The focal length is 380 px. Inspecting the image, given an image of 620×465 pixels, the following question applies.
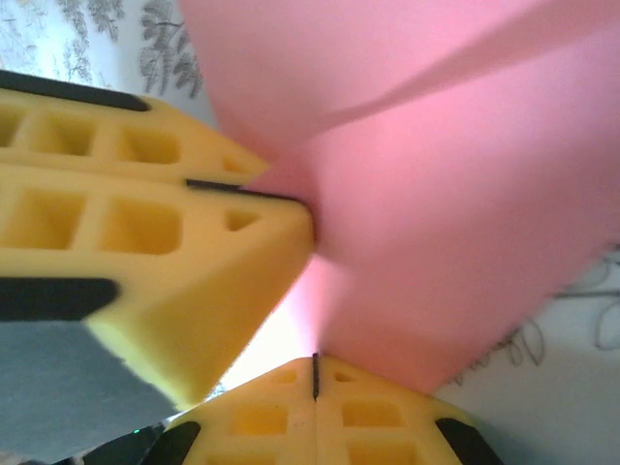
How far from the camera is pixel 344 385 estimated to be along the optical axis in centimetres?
7.5

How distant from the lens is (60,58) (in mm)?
176

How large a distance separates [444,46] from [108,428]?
7.8 centimetres

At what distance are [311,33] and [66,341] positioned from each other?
0.055 metres

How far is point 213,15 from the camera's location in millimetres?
77

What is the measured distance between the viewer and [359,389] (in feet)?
0.239

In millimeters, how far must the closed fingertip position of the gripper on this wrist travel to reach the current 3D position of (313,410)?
28

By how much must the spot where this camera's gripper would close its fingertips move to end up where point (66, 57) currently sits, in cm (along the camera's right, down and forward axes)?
(-11.1, -11.4, 7.4)

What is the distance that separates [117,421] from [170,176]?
0.042 m

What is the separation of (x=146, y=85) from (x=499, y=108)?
105 mm

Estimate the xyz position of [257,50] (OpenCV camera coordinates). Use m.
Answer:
(-0.011, -0.034, 0.071)

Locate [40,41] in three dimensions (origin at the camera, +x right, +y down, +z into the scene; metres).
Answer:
(-0.141, -0.099, 0.193)

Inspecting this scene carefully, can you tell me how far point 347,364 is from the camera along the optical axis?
0.276 feet

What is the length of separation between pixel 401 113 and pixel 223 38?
4.6 centimetres

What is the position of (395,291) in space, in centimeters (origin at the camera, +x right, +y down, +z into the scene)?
(1.4, 1.0, 6.6)

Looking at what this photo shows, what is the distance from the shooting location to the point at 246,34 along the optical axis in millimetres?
72

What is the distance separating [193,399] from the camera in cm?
6.3

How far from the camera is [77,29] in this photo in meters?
0.143

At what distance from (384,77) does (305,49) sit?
0.055 ft

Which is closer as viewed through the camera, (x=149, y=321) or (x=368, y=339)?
(x=149, y=321)

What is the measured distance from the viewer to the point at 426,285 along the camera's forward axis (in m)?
0.061

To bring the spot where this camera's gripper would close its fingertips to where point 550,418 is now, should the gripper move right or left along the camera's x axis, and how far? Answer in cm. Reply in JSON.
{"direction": "right", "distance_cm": 3.2}

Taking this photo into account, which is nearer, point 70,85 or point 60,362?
point 60,362

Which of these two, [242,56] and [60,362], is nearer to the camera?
[60,362]

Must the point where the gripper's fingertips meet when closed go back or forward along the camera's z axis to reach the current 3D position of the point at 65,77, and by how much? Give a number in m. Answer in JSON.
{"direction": "forward", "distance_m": 0.087}
